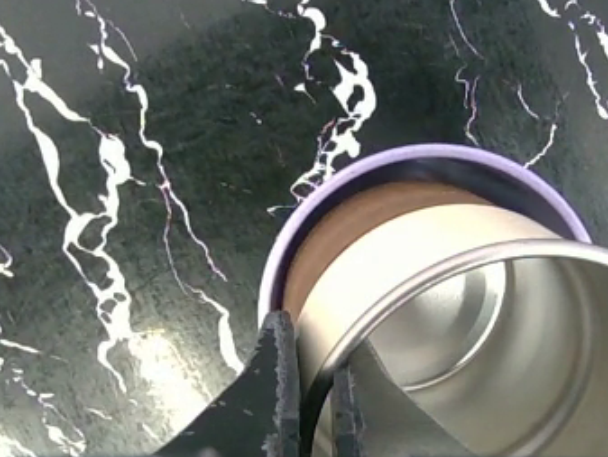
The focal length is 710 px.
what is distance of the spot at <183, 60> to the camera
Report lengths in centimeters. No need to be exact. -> 30 cm
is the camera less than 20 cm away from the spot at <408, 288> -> yes
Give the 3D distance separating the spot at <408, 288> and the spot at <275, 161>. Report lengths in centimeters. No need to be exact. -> 19 cm
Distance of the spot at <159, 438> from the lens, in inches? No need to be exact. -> 3 in
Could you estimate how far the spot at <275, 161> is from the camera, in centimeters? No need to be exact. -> 30 cm
